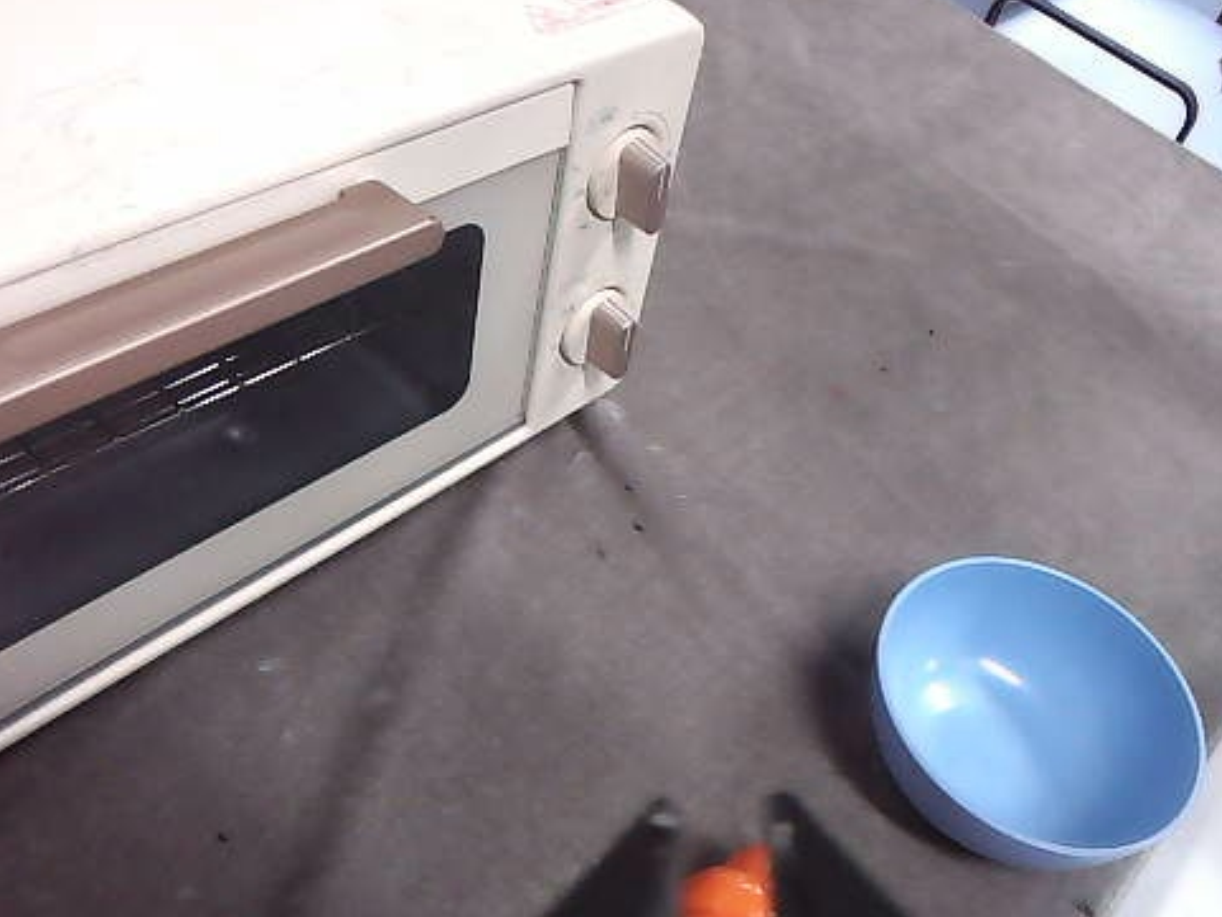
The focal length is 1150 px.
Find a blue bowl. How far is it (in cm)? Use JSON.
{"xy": [1037, 720], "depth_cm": 51.1}
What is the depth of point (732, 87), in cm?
80.0
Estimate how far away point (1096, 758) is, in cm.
49.1
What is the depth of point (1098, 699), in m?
0.505
